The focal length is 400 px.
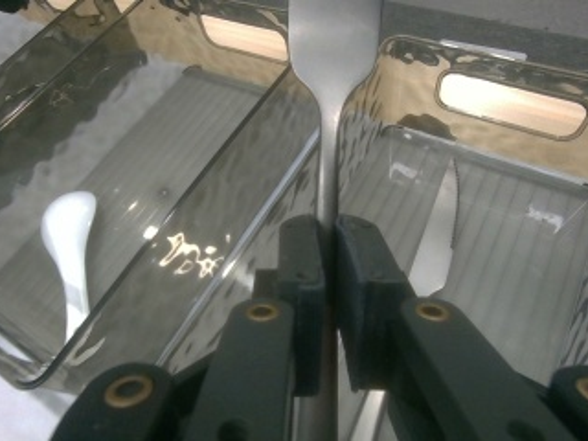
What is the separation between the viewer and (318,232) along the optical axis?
0.296 ft

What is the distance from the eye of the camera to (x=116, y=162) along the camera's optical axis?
322mm

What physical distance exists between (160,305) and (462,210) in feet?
0.636

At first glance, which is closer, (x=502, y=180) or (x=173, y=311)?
(x=173, y=311)

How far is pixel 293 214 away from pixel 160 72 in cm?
21.8

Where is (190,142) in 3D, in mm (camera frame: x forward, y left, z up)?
(323, 84, 63)

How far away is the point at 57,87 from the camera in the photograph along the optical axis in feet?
0.895

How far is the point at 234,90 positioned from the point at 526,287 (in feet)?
0.875

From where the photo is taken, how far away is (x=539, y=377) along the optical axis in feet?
0.676

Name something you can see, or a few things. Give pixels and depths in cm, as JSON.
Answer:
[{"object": "utensil", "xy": [333, 111], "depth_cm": 8.9}, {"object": "serrated knife", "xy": [438, 232], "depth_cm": 25.3}]

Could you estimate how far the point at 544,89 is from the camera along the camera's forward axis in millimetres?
224

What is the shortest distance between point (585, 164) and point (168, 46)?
1.065 ft

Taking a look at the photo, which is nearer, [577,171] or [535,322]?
[535,322]

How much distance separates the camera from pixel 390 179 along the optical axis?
0.915 ft

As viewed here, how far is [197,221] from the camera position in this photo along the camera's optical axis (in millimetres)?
217

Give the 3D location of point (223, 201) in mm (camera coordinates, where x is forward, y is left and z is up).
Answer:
(231, 41, 11)

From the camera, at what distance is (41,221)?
0.300 m

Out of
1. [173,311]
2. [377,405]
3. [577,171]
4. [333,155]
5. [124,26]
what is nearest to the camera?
[333,155]
